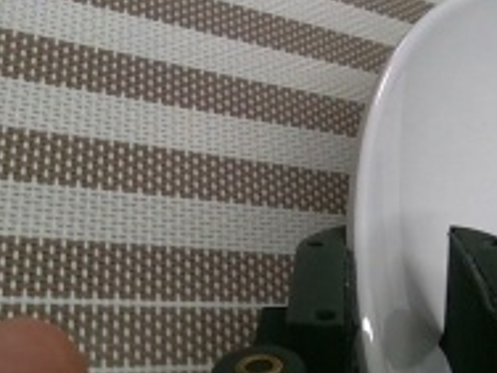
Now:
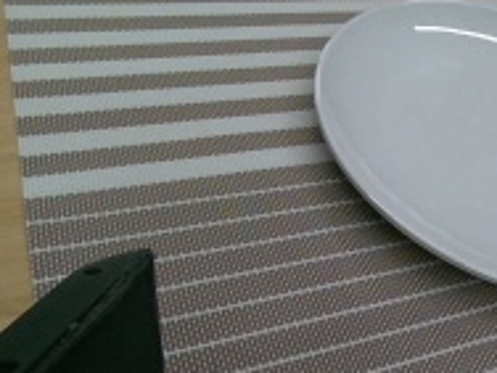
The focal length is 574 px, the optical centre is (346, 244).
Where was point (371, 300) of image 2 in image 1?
out of view
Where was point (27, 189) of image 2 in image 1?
out of view
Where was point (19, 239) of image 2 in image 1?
out of view
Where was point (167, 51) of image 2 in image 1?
out of view
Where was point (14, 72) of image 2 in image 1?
out of view
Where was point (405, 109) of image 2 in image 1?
out of view
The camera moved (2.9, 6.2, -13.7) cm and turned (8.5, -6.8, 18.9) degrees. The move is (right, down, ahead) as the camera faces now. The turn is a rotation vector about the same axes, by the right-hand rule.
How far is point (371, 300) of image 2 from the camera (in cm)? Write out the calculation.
In image 1: out of view, so can't triangulate
Depth: about 22.7 cm
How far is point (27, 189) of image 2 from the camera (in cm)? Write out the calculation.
In image 1: out of view, so can't triangulate
Depth: about 21.9 cm
